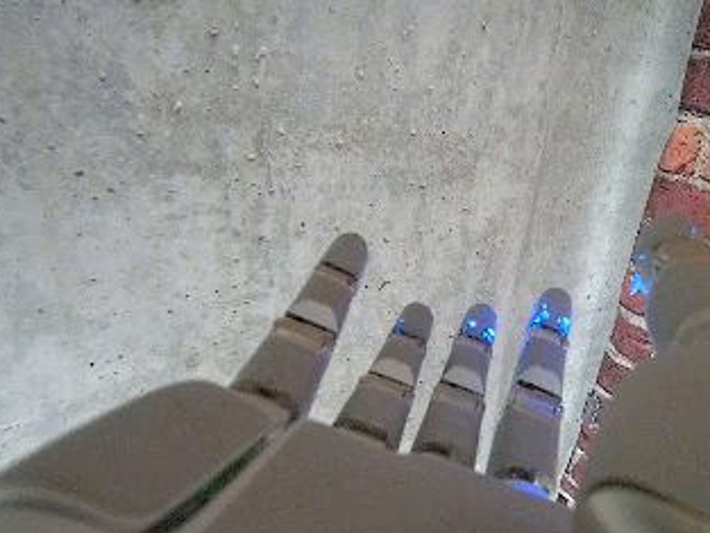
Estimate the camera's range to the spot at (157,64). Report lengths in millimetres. 417 mm
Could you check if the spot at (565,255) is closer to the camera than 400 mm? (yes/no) No
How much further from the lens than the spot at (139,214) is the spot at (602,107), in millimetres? 230 mm
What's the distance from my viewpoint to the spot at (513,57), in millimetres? 569 mm
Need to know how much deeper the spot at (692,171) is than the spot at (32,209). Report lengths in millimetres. 192 mm
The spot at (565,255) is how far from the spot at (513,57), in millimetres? 283 mm
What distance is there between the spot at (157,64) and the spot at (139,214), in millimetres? 99 mm
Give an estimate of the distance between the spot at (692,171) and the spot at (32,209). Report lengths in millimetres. 681 mm
